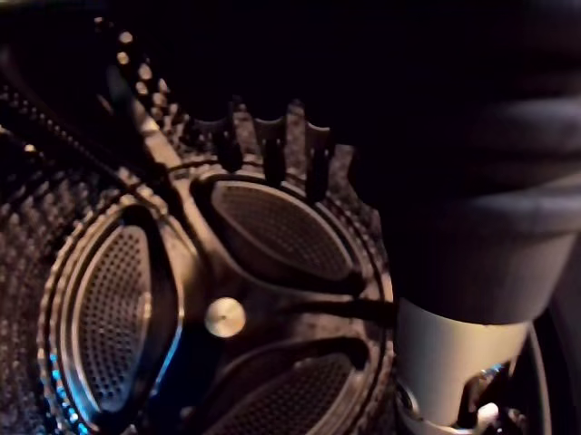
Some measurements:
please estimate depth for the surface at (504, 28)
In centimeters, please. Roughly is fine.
5 centimeters
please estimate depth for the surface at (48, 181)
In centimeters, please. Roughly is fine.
37 centimeters
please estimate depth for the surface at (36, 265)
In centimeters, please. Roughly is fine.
38 centimeters
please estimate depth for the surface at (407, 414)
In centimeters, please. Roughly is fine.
12 centimeters
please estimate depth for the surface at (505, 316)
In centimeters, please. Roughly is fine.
8 centimeters
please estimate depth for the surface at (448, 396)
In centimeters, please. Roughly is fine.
10 centimeters
